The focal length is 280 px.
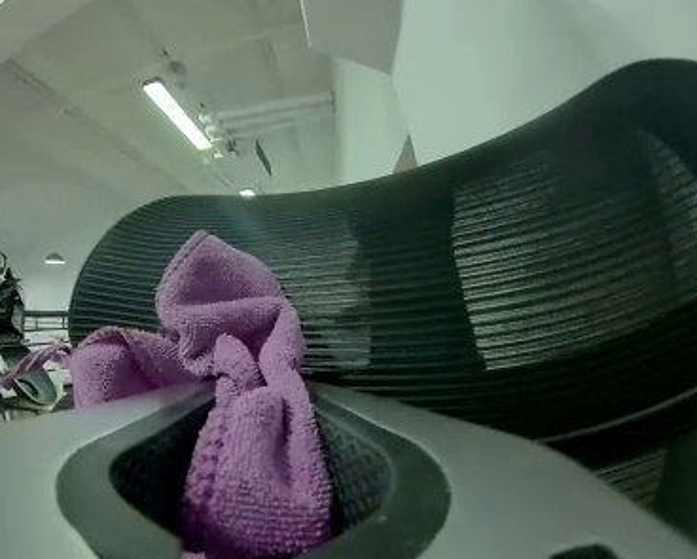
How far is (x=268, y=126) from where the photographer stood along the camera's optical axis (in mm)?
2569

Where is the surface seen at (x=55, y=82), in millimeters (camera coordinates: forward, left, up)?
(1396, 2692, 1910)

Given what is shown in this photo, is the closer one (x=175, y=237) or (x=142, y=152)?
(x=175, y=237)

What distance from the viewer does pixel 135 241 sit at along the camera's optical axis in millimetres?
124

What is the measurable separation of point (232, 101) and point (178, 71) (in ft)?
2.974

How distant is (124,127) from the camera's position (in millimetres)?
2386

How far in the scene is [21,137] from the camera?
1.756 m

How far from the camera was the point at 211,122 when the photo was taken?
7.464ft

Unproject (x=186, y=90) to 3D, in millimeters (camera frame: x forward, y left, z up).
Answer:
(2166, 1529, 1921)

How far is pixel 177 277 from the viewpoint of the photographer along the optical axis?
0.099m

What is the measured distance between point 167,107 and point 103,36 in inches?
33.88

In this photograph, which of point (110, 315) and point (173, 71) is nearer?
point (110, 315)

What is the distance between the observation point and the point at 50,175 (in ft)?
8.324

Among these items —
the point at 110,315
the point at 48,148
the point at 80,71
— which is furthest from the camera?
the point at 48,148

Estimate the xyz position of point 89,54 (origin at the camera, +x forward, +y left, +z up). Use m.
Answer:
(1.326, 2.098, 1.966)

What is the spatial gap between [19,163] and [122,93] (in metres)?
2.368

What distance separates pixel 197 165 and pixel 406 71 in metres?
4.109

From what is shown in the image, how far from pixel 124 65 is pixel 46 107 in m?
1.217

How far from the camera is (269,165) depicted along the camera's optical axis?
3.717 m

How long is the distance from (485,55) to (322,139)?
11.777 ft

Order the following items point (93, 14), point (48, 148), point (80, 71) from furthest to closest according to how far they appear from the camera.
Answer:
point (48, 148), point (80, 71), point (93, 14)

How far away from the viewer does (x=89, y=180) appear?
306.4cm

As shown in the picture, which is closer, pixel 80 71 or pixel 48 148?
pixel 80 71
